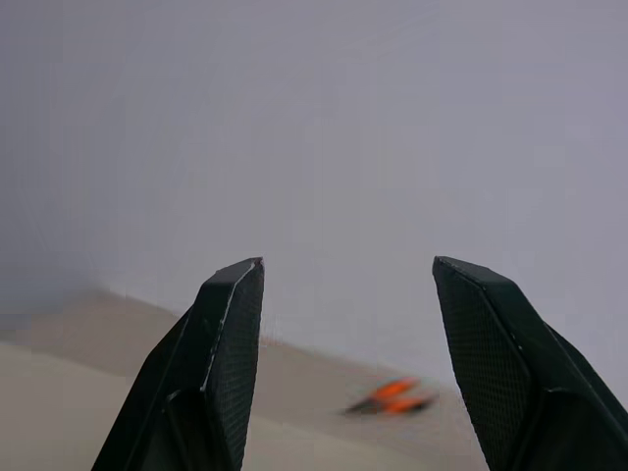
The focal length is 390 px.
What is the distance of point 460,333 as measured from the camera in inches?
3.40

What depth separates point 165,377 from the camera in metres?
0.061

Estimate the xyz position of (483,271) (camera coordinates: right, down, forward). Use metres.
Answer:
(0.038, 0.008, 0.087)

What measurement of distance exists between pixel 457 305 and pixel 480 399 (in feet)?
0.067

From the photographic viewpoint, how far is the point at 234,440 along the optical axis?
70 mm

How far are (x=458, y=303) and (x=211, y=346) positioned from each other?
0.179 ft

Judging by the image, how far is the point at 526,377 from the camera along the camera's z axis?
0.197 ft

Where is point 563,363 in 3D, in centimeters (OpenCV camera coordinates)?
(4.0, 2.0, 6.1)

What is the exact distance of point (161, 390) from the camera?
0.198 ft

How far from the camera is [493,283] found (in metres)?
0.078

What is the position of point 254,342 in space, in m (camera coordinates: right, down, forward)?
(-0.014, 0.024, 0.090)

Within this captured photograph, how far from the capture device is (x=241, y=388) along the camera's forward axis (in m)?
0.077

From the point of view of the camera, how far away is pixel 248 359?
0.083 metres

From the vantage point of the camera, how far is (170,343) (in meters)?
0.068
